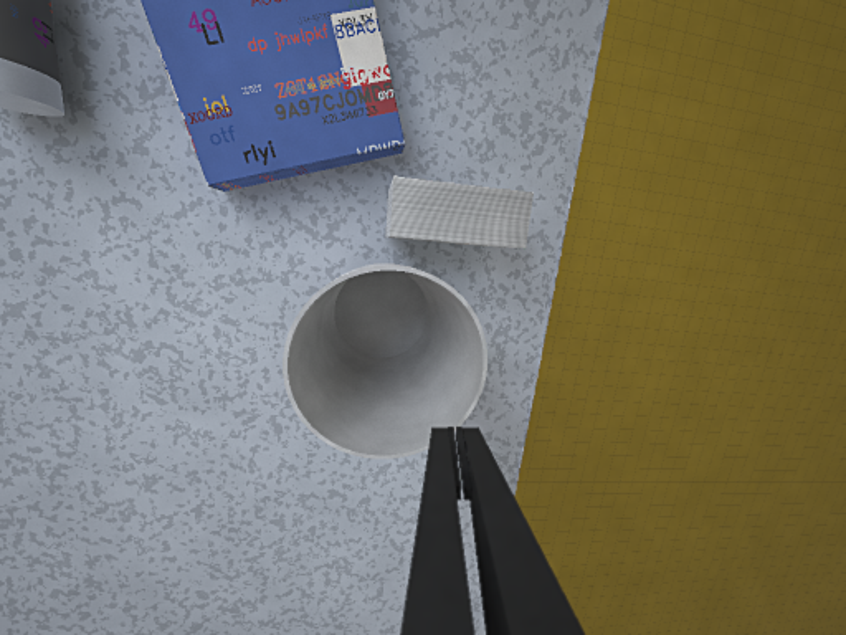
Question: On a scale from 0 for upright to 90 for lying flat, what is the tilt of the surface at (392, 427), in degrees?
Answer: 3°

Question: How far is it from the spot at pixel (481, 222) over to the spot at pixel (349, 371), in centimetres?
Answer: 12.5 cm

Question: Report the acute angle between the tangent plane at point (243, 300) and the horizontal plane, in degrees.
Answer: 0°

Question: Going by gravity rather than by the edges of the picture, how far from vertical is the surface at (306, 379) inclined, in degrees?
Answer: 3°

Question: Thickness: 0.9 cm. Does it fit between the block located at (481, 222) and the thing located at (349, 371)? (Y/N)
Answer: Y

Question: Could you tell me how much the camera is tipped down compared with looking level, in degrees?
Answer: 75°

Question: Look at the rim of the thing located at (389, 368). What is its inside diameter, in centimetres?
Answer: 8.4 cm

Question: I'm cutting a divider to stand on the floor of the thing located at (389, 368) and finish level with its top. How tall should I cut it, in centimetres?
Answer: 11.4 cm

